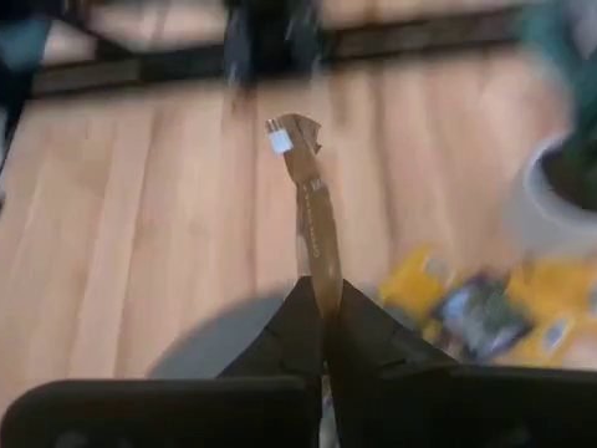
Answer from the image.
camera proximity the surface at column 139, row 125 vs the surface at column 332, row 332: the surface at column 332, row 332
the surface at column 500, row 295 observed depth: 366 millimetres
the surface at column 212, row 24 camera range: 595 millimetres
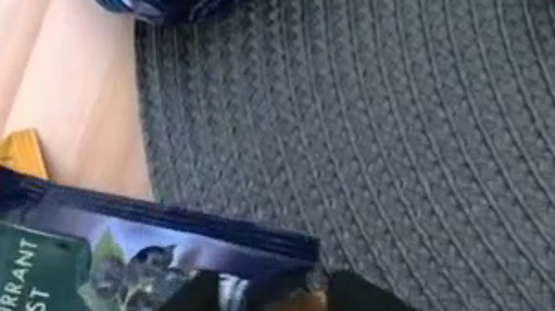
the surface at column 455, row 242 observed depth: 129 millimetres
the surface at column 57, row 260 camera range: 112 millimetres
